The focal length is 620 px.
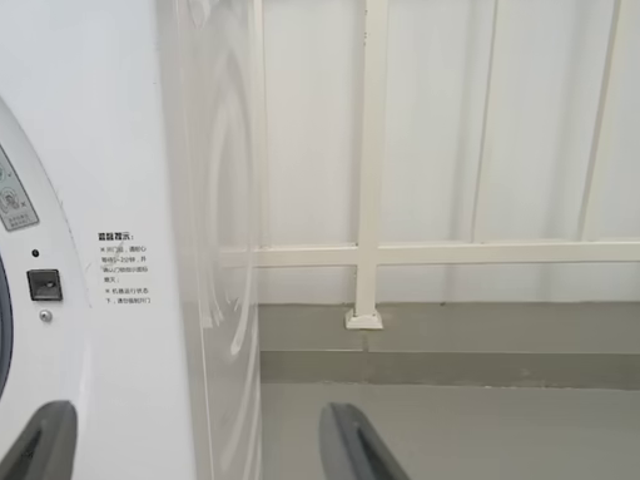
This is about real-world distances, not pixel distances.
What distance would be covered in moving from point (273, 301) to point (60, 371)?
1.120m

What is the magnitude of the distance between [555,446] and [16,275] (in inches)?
38.60

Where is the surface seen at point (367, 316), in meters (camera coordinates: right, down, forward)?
(0.100, 0.169, 1.398)

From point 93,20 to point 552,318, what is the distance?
1.314 m

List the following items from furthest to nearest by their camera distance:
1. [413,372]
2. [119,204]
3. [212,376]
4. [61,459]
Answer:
[413,372], [212,376], [119,204], [61,459]

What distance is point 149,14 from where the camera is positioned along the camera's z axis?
35.2cm

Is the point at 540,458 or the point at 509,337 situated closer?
the point at 540,458

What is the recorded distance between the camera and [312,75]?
4.552 ft

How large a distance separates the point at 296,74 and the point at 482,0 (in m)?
0.370

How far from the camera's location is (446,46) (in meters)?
1.395

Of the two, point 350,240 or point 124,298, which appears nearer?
point 124,298

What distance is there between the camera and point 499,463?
3.434ft

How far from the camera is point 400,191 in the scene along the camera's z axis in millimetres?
1455

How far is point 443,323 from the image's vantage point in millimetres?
1443

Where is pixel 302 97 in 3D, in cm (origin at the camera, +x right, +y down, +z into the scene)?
(-4.7, -29.2, 139.8)

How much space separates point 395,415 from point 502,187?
1.814ft

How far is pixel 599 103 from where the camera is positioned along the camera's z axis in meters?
1.378

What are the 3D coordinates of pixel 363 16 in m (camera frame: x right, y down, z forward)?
(0.072, -0.427, 1.363)

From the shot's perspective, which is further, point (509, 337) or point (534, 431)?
point (509, 337)

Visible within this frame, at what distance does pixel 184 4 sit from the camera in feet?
1.311

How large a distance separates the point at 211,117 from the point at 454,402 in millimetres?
920

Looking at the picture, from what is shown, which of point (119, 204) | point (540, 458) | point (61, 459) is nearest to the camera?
point (61, 459)

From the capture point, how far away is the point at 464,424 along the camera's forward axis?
1.165 meters
